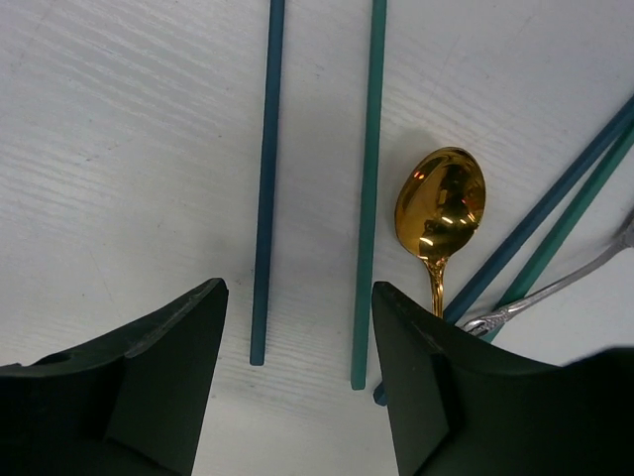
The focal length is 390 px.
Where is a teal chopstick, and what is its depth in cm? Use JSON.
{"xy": [372, 89], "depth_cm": 13.5}
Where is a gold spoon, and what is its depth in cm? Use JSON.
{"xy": [439, 210], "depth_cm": 13.8}
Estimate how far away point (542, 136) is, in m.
0.148
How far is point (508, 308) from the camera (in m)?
0.181
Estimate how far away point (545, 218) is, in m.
0.163
